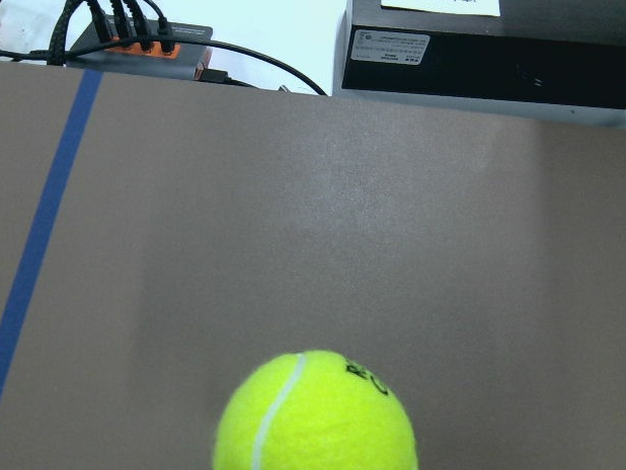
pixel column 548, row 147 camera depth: 242 millimetres
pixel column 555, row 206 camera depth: 231 millimetres
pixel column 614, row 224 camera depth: 230 millimetres
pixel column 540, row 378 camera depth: 206 millimetres
